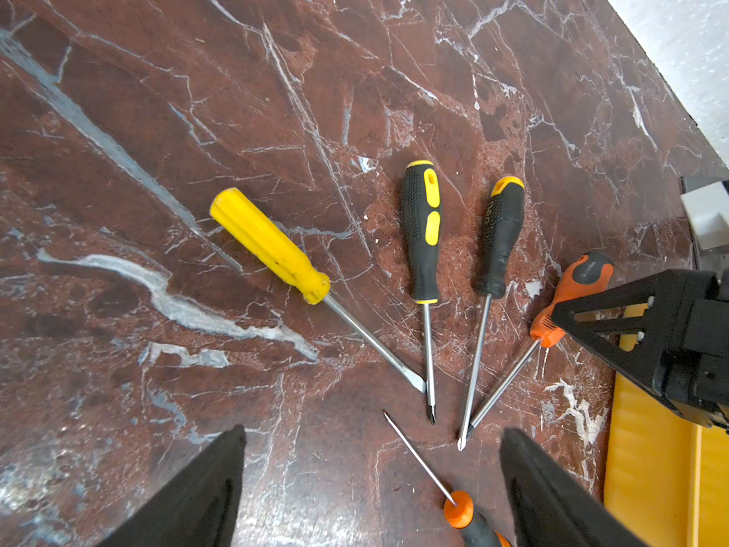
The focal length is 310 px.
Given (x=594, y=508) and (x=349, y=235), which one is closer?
(x=594, y=508)

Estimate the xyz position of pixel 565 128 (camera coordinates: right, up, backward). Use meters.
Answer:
(0.199, 0.134, -0.299)

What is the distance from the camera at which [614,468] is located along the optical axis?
26.6cm

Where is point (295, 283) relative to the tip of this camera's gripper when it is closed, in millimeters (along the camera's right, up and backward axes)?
(-37, 45, -63)

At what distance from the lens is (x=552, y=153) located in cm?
28.7

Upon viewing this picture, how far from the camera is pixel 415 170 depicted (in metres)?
0.188

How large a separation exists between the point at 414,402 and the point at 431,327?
0.047 m

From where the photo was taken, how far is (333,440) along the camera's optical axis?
172 mm

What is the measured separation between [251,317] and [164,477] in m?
0.074

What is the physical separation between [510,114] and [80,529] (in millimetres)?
359

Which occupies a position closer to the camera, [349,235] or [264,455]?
[264,455]

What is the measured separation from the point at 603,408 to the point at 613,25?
1.358 ft

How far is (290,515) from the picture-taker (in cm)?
15.9

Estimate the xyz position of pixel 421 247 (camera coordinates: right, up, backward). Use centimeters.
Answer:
(3.6, 1.5, -18.9)

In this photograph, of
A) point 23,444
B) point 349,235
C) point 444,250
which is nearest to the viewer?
point 23,444

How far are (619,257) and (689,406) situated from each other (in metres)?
0.208

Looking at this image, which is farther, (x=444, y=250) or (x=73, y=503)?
(x=444, y=250)

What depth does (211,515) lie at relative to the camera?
0.270ft

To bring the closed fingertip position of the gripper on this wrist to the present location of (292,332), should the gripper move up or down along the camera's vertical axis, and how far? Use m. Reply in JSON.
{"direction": "up", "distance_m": 0.020}

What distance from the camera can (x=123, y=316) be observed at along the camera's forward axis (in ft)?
0.449

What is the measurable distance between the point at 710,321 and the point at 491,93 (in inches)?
8.15

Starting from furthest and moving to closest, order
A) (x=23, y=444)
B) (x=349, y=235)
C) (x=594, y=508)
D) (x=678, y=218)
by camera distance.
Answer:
(x=678, y=218) → (x=349, y=235) → (x=23, y=444) → (x=594, y=508)

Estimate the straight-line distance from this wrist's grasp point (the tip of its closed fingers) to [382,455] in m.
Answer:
0.103

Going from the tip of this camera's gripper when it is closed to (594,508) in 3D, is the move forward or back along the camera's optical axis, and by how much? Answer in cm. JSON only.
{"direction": "back", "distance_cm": 3.3}

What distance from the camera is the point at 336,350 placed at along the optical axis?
0.177 meters

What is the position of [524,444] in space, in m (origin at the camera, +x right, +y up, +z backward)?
(0.043, -0.043, -0.082)

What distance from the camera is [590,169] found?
0.313 m
